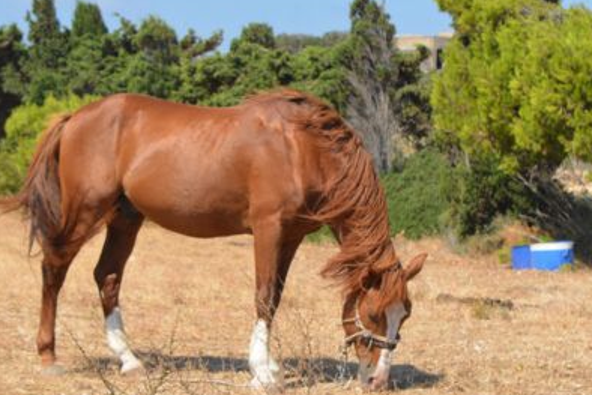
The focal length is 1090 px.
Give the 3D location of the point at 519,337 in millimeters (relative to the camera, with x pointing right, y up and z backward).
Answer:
(1786, -1119, -8919)

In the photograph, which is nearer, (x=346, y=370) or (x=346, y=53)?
(x=346, y=370)

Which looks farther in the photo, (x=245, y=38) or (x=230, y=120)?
(x=245, y=38)

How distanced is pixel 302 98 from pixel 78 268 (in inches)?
261

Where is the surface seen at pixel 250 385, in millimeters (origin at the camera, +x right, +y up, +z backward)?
(-282, -1152, -6739)

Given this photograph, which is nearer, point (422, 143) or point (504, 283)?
point (504, 283)

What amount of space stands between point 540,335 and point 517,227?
8517mm

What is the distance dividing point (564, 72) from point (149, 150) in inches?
310

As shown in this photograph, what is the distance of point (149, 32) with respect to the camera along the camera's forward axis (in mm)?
25052

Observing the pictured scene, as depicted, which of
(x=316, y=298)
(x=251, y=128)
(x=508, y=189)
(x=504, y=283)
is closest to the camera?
(x=251, y=128)

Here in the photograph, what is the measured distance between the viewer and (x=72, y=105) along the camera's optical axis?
21.5 m

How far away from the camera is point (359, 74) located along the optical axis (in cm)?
2112

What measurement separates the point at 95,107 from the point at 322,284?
17.0 ft

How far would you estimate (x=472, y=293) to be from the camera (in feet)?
39.9

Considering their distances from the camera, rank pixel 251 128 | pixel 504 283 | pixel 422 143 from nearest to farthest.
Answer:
pixel 251 128 → pixel 504 283 → pixel 422 143

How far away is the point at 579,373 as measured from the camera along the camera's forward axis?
24.3 ft

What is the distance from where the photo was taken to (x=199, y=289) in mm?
11543

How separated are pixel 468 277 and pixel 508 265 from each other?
2.31 m

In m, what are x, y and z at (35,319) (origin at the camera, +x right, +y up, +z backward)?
(-2.33, -1.09, -9.73)

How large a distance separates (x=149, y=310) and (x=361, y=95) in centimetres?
1093

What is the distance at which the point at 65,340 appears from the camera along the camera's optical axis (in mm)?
8958

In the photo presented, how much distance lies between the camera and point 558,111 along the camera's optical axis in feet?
46.3

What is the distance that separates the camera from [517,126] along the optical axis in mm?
14746
